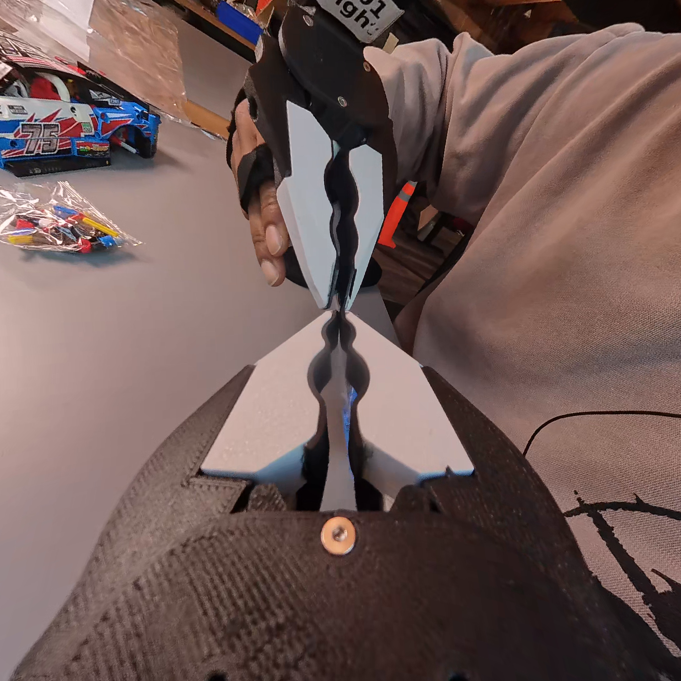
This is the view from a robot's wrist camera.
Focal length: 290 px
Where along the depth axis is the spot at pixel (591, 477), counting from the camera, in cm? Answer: 17.6
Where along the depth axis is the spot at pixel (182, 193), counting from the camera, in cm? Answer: 35.2
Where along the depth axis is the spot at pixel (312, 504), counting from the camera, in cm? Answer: 18.0
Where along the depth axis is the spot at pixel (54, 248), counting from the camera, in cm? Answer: 20.1
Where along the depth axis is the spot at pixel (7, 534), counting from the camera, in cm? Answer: 11.7
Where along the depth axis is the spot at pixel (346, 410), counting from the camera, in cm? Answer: 24.1
